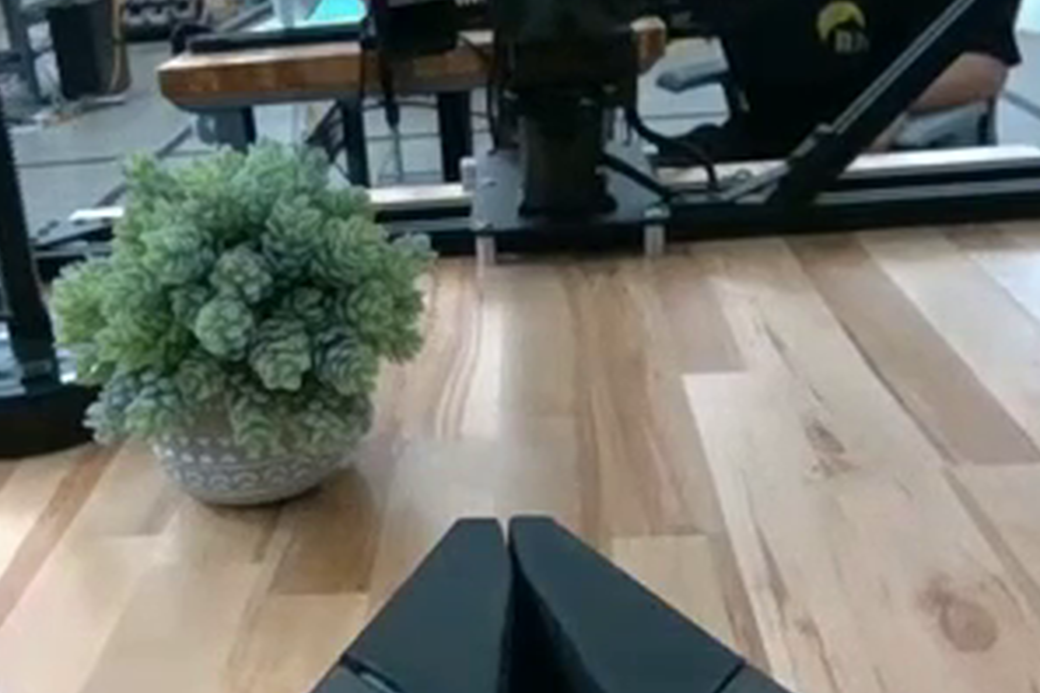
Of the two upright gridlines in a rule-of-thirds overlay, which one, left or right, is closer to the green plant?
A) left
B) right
A
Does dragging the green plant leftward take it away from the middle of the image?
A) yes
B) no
A
